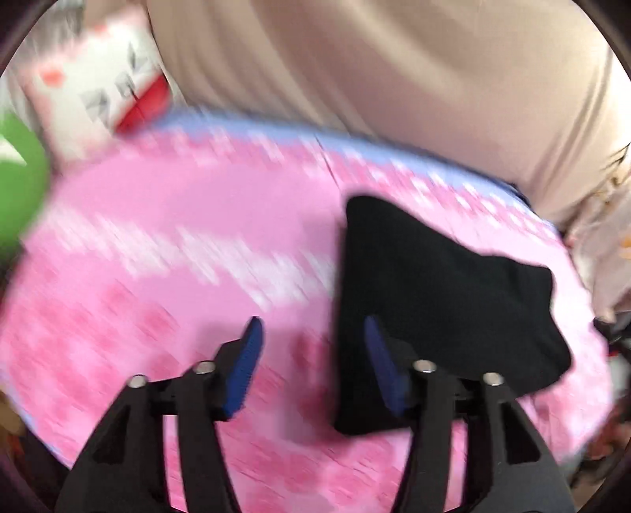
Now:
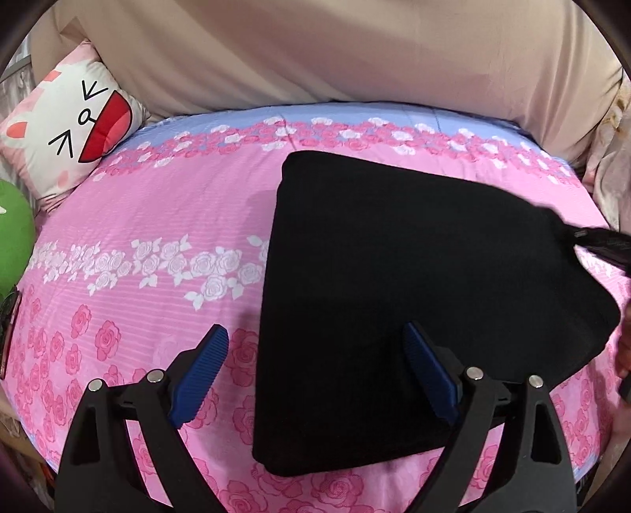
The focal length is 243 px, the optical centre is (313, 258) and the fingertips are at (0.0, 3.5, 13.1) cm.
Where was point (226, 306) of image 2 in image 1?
[293, 313]
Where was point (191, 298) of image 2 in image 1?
[256, 299]
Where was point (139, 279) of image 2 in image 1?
[194, 271]
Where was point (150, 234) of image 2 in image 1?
[200, 228]
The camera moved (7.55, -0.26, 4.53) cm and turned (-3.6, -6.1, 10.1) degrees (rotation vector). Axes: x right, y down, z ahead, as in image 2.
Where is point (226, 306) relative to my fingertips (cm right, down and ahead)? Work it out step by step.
Same point in image 1: (293, 313)
Lens distortion: small
Corrected for the turn = (293, 313) rotated by (3.6, 6.1, -10.1) degrees = (327, 298)
Disparity in x = 327 − 226 = 101 px
Pixels from centre = 327 − 313 = 14 px
Depth = (focal length × move right − pixels from centre × move ahead) ÷ disparity = (243 × 7.55 − 14 × 4.53) ÷ 101 = (1834.65 − 63.42) ÷ 101 = 1771.23 ÷ 101 = 17.5 cm
Right of the camera ≈ -6.7 cm
Down from the camera ≈ 3.7 cm
From the fingertips = (right, down, depth) − fingertips = (-6.7, 3.7, 17.5) − (0.0, 3.5, 13.1) = (-6.7, 0.2, 4.4) cm
Would closing now pinch that exact spot? no
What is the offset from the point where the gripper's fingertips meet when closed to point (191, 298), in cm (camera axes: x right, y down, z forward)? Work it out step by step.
Same point in image 1: (256, 299)
Lens distortion: too large to triangulate
Estimated depth ≈ 17.8 cm
Right of the camera ≈ -9.9 cm
Down from the camera ≈ 3.3 cm
From the fingertips = (right, down, depth) − fingertips = (-9.9, 3.3, 17.8) − (0.0, 3.5, 13.1) = (-9.9, -0.2, 4.7) cm
Would closing now pinch that exact spot? no
